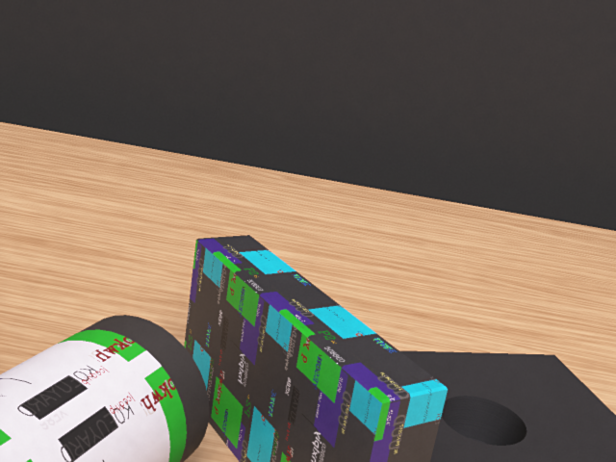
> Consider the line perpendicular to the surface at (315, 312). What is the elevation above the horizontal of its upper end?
90°.
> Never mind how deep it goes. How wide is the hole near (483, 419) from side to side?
3.5 cm.
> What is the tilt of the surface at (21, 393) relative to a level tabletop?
0°.
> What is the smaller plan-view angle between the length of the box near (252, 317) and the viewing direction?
35°.
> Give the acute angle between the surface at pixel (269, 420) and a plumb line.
0°.
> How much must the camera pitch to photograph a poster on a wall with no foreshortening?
19°.
